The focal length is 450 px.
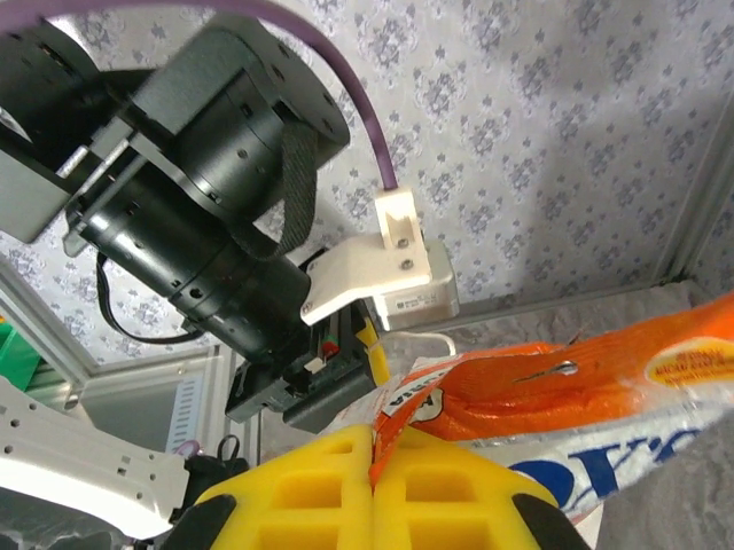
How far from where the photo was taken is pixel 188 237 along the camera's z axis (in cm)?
19.9

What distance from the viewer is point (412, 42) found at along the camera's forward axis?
1.604 ft

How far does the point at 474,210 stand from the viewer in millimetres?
649

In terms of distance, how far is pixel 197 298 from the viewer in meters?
0.209

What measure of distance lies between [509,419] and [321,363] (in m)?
0.126

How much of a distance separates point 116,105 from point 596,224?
68.7 centimetres

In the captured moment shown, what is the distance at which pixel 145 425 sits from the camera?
0.654 m

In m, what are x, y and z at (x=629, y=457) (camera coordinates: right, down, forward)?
(0.060, 0.042, 0.102)

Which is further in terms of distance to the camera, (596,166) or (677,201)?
(677,201)

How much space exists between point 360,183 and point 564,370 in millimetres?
516

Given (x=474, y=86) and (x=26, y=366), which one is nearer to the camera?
(x=474, y=86)

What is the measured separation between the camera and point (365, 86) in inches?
20.16

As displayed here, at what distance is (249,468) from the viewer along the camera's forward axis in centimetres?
58.7

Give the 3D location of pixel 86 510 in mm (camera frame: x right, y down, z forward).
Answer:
(-235, 196, 370)

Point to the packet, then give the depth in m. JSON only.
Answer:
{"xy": [574, 379], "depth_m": 0.103}

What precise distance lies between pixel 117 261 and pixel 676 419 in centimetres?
21.3

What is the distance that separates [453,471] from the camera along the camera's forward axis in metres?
0.071

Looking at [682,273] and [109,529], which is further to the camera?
[682,273]
